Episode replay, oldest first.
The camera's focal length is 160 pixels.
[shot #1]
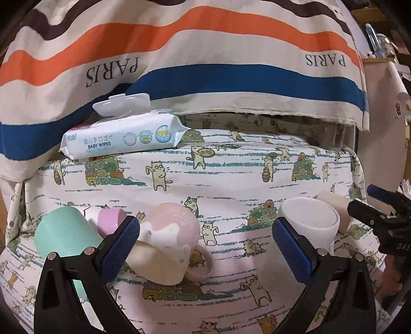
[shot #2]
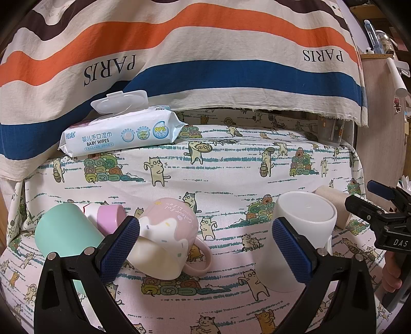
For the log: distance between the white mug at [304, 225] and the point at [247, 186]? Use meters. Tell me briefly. Close to 0.170 metres.
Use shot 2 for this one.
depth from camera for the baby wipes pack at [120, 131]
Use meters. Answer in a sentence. It's about 0.202 metres away.
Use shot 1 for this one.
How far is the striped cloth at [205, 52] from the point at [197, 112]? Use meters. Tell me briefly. Roughly 0.133 metres in a straight line.
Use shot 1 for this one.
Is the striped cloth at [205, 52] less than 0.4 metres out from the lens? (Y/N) Y
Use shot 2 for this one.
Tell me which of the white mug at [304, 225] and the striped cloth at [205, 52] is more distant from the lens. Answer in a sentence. The striped cloth lies farther out.
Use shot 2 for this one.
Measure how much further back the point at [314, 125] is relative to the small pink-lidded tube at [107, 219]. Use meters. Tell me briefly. Something like 0.269 metres.
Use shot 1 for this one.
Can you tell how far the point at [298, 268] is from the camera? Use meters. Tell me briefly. Approximately 0.063 metres.
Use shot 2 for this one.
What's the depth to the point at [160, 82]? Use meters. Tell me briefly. Approximately 0.259 metres.
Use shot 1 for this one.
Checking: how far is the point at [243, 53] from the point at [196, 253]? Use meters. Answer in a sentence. It comes to 0.385 metres.
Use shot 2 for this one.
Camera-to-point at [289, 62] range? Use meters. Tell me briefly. About 0.260 metres from the camera.
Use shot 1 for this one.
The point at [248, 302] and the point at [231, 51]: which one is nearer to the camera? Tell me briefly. Closer: the point at [248, 302]
